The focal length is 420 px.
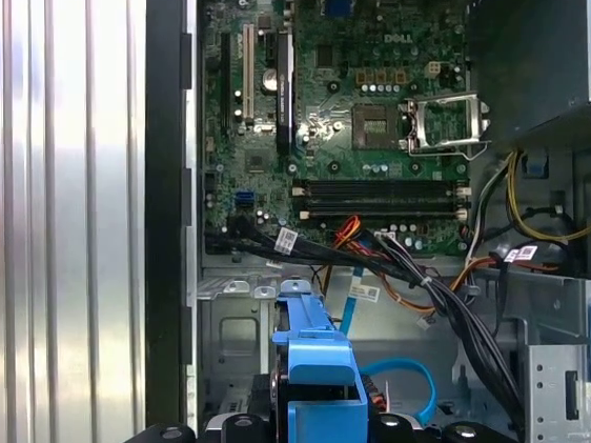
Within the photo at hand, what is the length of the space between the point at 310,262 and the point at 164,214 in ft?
0.432

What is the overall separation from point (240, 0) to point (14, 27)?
0.730 feet

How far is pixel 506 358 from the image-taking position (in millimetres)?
348

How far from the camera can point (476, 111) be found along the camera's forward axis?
37.1 cm

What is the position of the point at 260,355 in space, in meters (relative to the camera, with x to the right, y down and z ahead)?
(-0.033, 0.126, 0.388)

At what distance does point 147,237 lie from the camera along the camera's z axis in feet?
0.726

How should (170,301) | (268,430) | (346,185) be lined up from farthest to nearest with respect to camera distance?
(346,185) → (170,301) → (268,430)

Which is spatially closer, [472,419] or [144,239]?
[144,239]

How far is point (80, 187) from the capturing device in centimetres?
39.4

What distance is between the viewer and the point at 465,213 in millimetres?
378

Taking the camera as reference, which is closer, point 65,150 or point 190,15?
point 190,15

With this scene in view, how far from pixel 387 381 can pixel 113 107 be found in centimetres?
37.4

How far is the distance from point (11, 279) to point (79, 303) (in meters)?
0.070

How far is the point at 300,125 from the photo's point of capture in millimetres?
388

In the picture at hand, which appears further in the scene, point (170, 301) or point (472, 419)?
point (472, 419)

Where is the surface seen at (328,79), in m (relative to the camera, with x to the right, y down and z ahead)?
(0.031, -0.132, 0.392)

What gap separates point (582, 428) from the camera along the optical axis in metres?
0.242

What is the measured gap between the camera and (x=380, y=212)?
37.7 centimetres

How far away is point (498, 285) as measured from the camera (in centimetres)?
32.0

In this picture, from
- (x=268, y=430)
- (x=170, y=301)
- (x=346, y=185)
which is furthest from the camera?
(x=346, y=185)

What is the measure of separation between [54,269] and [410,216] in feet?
1.114

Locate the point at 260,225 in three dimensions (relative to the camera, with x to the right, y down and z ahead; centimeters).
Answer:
(-3.2, 0.4, 38.0)

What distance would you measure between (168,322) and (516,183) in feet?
1.140
